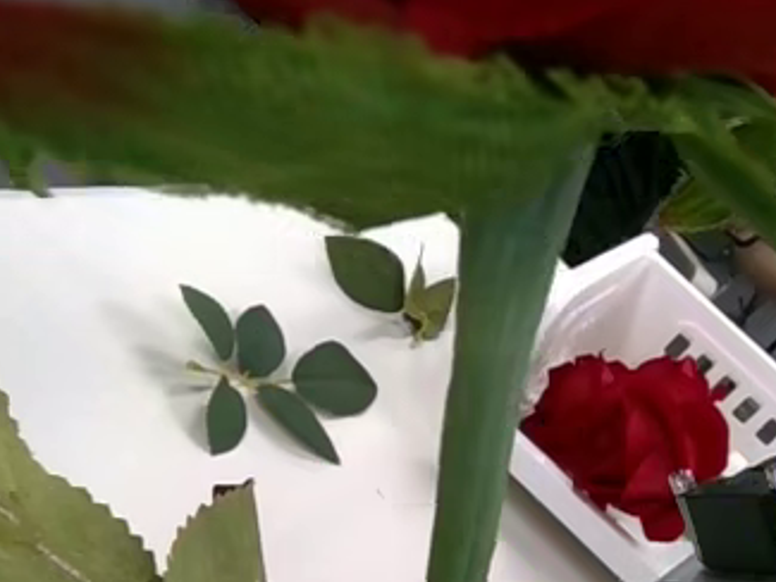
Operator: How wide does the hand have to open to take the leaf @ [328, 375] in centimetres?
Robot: 4.7 centimetres
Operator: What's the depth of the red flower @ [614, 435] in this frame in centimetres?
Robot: 55.2 centimetres
